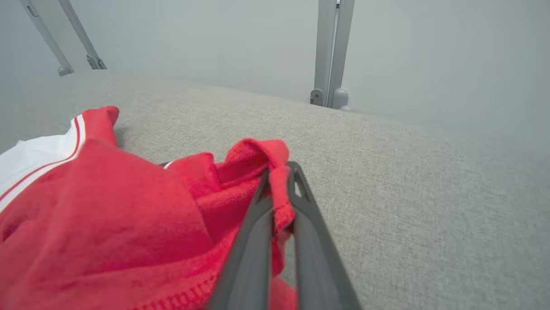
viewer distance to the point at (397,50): 47.3 centimeters
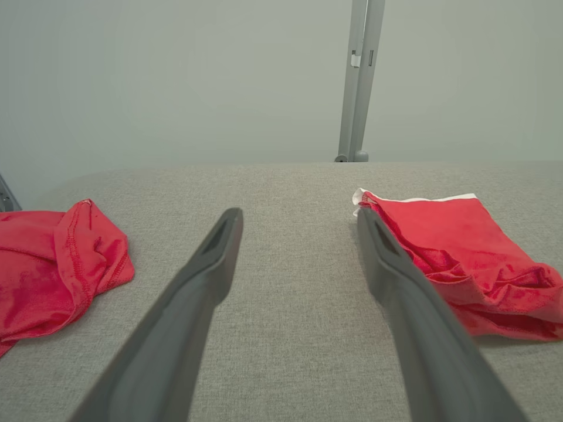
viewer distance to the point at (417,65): 66.5 centimeters
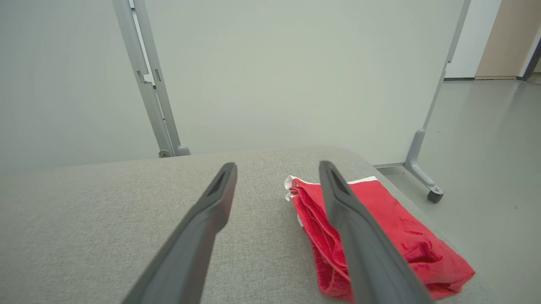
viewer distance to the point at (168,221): 27.1 centimeters
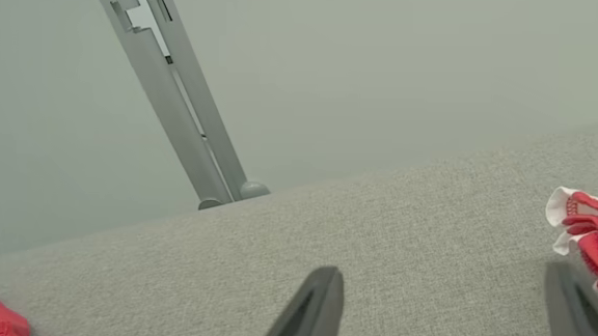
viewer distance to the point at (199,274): 34.3 centimeters
